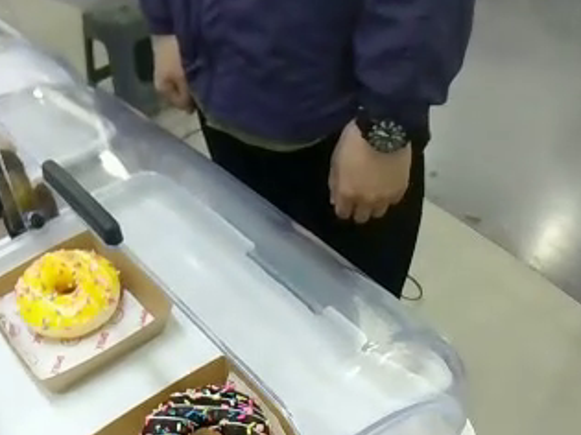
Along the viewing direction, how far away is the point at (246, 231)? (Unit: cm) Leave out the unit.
41.5
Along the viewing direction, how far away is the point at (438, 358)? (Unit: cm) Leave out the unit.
35.9
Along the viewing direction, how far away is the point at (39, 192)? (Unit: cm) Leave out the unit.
62.2
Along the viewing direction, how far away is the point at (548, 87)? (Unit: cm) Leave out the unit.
260.3
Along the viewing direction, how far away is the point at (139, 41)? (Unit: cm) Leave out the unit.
225.9
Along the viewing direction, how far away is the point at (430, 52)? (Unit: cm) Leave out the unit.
62.5
